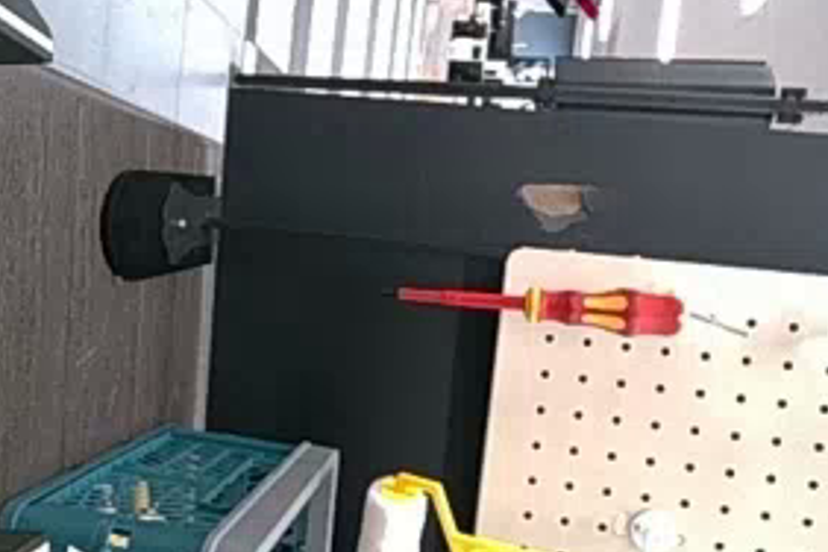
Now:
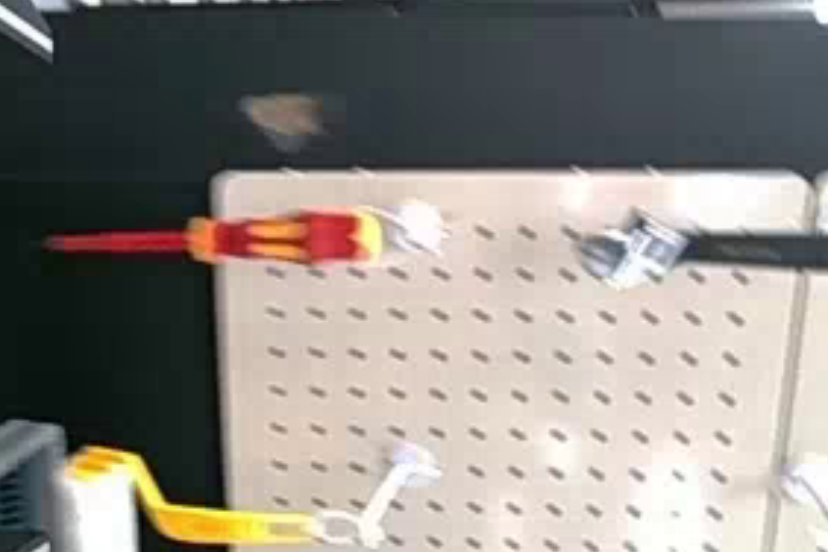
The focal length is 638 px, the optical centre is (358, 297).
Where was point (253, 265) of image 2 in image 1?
[537, 328]
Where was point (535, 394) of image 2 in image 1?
[787, 480]
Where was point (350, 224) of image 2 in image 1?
[678, 306]
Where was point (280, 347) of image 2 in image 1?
[544, 406]
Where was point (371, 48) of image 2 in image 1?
[646, 150]
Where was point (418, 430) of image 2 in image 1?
[665, 499]
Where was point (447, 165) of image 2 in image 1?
[707, 259]
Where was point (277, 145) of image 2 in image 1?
[546, 227]
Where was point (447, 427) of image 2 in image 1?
[694, 499]
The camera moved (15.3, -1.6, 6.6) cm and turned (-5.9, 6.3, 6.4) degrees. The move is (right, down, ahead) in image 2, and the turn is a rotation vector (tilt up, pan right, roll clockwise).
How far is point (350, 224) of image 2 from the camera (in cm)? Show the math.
In image 1: (678, 306)
Lens distortion: small
With the camera's turn undone = (678, 306) rotated by (5.9, -6.3, -6.4) degrees = (592, 211)
Parallax in x = 592 - 350 = 242 px
Pixels from centre = 592 - 358 = 234 px
Depth = (focal length × move right - pixels from centre × move ahead) / parallax = (638 × 15.3 - 234 × 6.6) / 242 = (9761.4 - 1544.4) / 242 = 8217 / 242 = 34.0 cm
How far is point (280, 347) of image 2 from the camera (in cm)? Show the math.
In image 1: (544, 406)
Lens distortion: small
With the camera's turn undone = (544, 406) rotated by (5.9, -6.3, -6.4) degrees = (475, 321)
Parallax in x = 475 - 280 = 195 px
Pixels from centre = 475 - 358 = 117 px
Depth = (focal length × move right - pixels from centre × move ahead) / parallax = (638 × 15.3 - 117 × 6.6) / 195 = (9761.4 - 772.2) / 195 = 8989.2 / 195 = 46.1 cm
